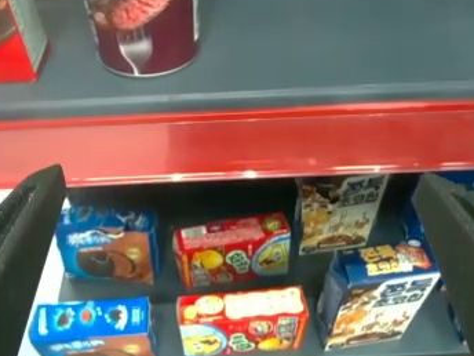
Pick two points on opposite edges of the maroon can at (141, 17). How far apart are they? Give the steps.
Real span ≈ 5.8 cm
Edges: (90, 17), (196, 17)
Span in the image = 196 − 90 = 106 px
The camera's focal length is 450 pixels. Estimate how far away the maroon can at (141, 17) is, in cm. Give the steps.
Distance = focal length × real span / span in the image = 450 × 5.8 / 106 = 24.6 cm
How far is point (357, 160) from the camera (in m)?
0.26
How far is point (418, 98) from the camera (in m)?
0.25
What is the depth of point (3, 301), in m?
0.09
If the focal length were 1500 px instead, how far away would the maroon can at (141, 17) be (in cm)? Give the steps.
Distance = focal length × real span / span in the image = 1500 × 5.8 / 106 = 82.1 cm
